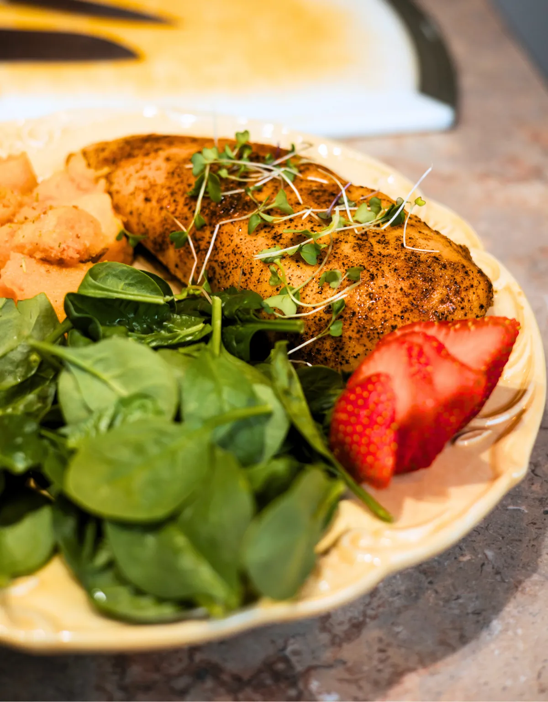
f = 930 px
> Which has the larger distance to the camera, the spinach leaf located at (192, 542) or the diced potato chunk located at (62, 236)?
diced potato chunk
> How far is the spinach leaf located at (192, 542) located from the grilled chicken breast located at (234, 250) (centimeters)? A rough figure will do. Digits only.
13
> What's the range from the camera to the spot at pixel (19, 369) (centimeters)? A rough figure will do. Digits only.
30
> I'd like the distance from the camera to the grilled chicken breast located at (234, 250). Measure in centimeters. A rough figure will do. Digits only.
35
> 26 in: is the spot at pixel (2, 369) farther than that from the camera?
No.
